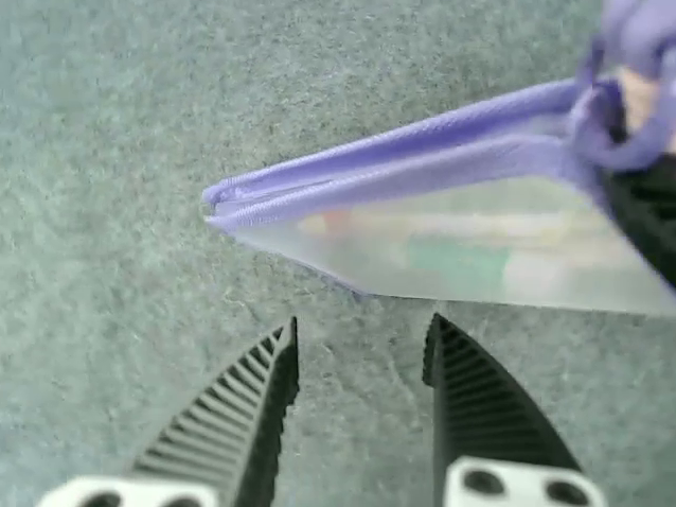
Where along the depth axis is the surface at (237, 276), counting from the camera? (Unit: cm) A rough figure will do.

31 cm.

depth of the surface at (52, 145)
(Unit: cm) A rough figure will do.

34 cm.

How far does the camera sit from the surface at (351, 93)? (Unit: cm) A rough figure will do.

35 cm.

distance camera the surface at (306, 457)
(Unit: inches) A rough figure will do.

11 in.

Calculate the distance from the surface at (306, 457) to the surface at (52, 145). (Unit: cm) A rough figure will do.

28 cm.

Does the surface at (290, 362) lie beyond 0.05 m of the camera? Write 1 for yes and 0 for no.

1

